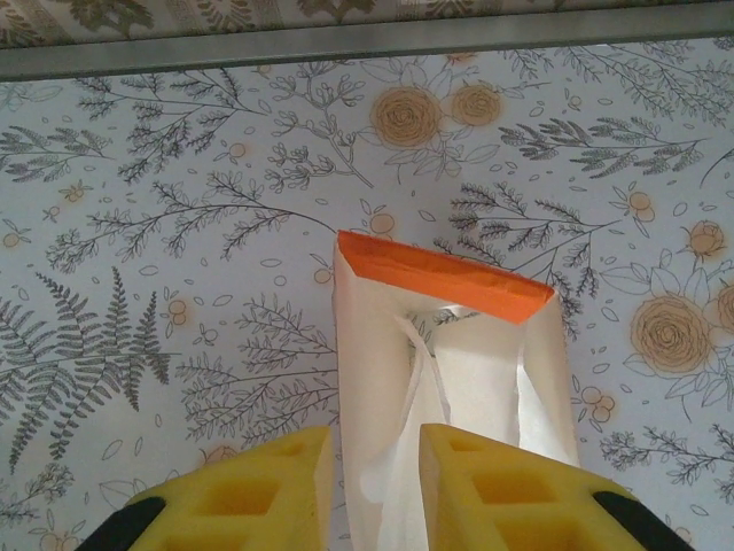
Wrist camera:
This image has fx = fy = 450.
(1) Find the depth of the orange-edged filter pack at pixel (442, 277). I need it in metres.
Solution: Approx. 0.103 metres
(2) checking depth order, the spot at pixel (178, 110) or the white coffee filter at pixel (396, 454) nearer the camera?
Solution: The white coffee filter at pixel (396, 454)
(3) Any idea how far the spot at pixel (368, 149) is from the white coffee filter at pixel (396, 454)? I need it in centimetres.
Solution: Approx. 18.2 centimetres
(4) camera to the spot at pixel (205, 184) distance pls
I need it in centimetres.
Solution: Approx. 25.2 centimetres
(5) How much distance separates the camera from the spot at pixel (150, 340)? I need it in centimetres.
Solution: Approx. 23.4 centimetres
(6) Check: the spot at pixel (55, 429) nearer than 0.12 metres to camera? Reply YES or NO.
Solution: NO
